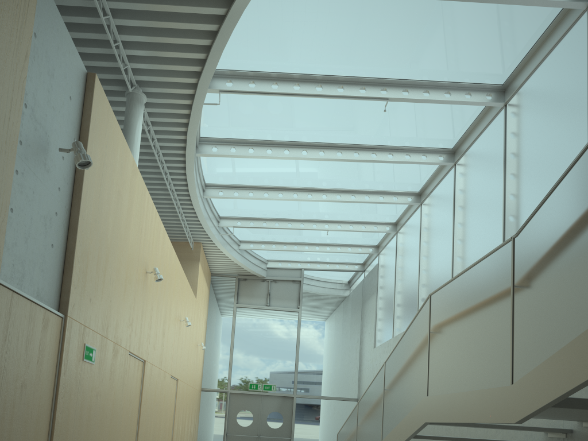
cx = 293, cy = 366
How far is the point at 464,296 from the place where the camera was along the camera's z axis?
13.1ft

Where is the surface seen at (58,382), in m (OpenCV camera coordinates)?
(-1.82, 0.13, 3.77)

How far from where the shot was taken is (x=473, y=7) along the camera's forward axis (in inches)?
214

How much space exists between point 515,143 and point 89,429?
6.32 metres

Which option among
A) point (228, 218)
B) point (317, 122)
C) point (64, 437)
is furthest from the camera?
point (228, 218)

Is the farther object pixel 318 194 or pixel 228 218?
pixel 228 218

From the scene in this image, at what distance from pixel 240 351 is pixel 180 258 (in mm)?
3772

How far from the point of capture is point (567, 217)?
2.72 metres

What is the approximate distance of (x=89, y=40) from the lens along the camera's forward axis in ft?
17.4

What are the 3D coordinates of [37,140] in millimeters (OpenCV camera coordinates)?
(-1724, -1517, 3280)

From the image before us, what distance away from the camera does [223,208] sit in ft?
36.1

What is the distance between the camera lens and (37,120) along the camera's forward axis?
325cm

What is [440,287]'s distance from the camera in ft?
14.8

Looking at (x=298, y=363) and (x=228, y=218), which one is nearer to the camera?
(x=228, y=218)

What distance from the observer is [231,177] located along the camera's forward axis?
947 centimetres

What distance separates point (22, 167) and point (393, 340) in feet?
30.6

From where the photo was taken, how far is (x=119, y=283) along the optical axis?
5170mm

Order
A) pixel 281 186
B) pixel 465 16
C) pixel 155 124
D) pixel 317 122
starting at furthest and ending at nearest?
pixel 281 186 → pixel 317 122 → pixel 155 124 → pixel 465 16

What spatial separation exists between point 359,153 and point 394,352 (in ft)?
14.2

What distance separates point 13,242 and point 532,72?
6.42 metres

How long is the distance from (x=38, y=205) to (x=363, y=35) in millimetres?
4568

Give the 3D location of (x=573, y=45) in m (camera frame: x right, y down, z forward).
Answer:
(3.08, -3.53, 5.37)

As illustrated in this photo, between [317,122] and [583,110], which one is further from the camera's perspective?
[317,122]
